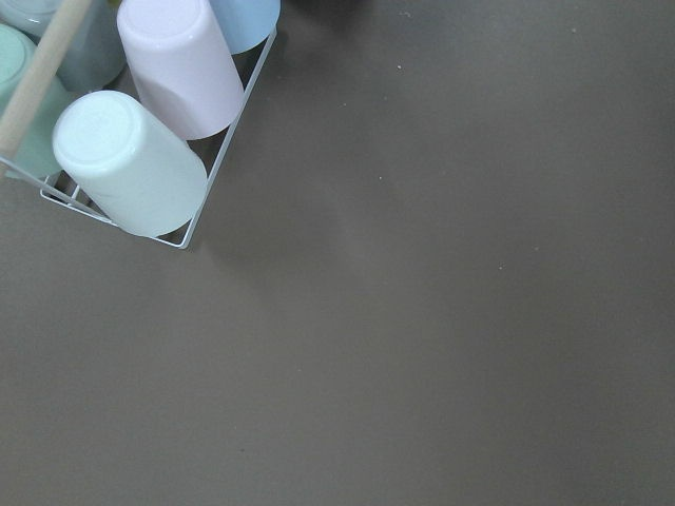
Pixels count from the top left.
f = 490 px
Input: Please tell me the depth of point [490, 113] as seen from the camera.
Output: 18.4 in.
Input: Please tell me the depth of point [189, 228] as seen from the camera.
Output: 16.9 in.
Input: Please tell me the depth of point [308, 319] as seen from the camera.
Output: 17.0 in.
